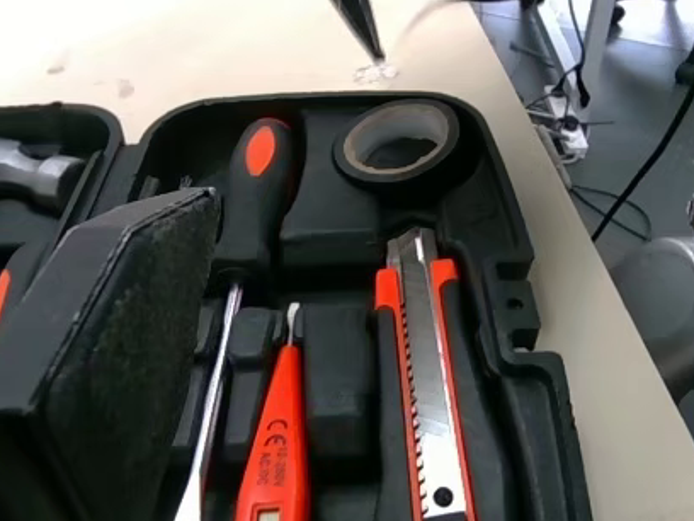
So how far away from us is the black plastic tool case located at (543, 392) in this picture? Roughly is fine. -> 188 mm
So how far away from us is point (114, 140) in this picture? Roughly is fine. -> 287 mm
So how far away from us is point (502, 503) in this picture? Roughly is fine. -> 167 mm
So how far away from us is point (466, 441) in this picture? Roughly is fine. -> 181 mm
So how far away from us is point (585, 303) in this picture? Roughly is fine. -> 270 mm
So how far away from us is point (114, 314) in this picture? Roughly is fine. -> 68 mm
the depth at point (623, 499)? Roughly is fine. -> 208 mm
Say the depth of point (220, 154). Roughly is fine. -> 306 mm
